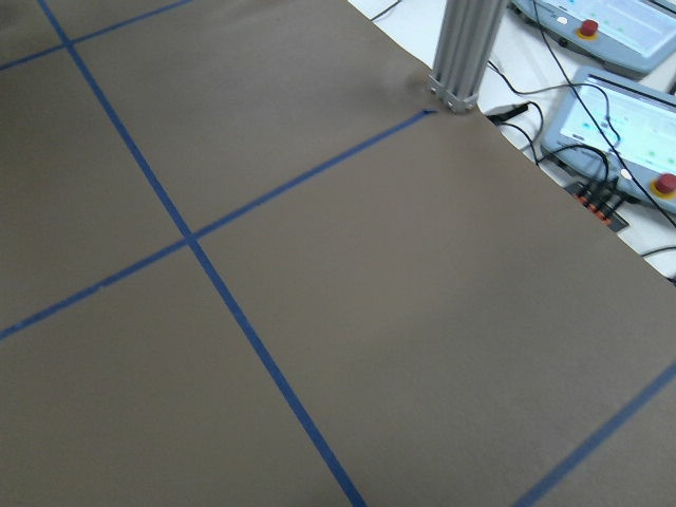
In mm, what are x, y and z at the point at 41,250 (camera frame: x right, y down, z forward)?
(-321, -1, 526)

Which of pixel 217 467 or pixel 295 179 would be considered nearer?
pixel 217 467

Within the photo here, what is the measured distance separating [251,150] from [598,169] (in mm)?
479

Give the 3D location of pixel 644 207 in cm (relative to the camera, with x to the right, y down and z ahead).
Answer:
(42.7, -6.2, 68.1)

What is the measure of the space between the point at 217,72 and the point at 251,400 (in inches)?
18.06

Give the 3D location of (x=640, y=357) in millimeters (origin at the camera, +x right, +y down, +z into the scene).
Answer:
(296, 104, 479)

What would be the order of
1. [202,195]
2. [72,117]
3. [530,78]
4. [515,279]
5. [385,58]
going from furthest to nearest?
[530,78] > [385,58] > [72,117] > [202,195] > [515,279]

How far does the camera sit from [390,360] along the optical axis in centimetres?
47.3

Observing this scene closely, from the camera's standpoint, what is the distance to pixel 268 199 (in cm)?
56.9

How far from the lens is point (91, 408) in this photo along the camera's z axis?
0.443m

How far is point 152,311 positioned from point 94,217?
0.472 feet

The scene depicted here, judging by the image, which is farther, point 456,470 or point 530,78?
point 530,78

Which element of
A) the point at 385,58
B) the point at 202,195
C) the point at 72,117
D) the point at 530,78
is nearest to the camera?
the point at 202,195

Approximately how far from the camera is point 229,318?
0.492 metres

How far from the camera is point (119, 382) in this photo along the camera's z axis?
1.495 feet

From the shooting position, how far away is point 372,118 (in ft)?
2.092

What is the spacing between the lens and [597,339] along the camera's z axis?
0.488 m

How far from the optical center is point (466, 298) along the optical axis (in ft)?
1.668

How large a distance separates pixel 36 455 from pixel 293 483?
0.737 feet

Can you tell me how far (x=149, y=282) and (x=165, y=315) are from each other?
1.71 inches

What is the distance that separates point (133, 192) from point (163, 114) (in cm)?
12.9

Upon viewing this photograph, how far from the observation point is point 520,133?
2.480ft
